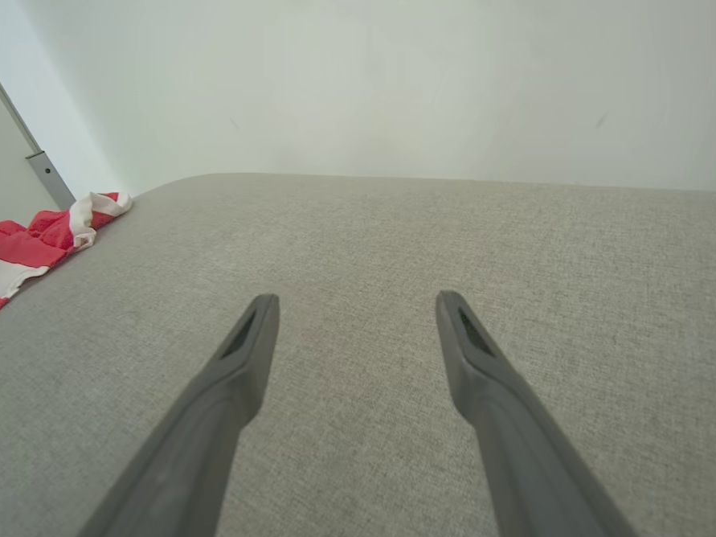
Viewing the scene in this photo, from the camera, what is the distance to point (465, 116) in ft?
1.633

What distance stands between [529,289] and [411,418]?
8.9 cm

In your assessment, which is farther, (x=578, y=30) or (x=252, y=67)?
(x=252, y=67)

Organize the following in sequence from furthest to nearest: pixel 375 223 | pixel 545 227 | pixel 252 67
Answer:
pixel 252 67, pixel 375 223, pixel 545 227

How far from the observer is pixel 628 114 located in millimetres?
403

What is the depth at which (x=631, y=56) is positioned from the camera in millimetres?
378

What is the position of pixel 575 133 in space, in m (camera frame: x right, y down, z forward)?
(0.242, -0.151, 0.439)

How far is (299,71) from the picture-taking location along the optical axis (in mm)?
596

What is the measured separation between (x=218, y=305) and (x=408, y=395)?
0.134 meters

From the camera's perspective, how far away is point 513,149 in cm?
48.5

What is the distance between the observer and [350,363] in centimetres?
17.3

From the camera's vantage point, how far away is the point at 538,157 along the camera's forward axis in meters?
0.474

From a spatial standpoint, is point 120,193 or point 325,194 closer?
point 325,194

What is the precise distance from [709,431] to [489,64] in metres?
0.442

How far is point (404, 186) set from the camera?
343mm

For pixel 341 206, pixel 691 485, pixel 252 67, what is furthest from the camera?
pixel 252 67

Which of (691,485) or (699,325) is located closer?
(691,485)

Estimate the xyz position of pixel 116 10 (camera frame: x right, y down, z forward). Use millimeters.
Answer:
(-436, -466, 738)

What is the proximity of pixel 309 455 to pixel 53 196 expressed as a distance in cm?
119.1

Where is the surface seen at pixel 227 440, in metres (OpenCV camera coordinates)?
(-0.025, 0.033, 0.074)

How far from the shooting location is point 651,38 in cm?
36.3

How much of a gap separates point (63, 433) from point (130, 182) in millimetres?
1026

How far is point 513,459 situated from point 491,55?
1.584ft
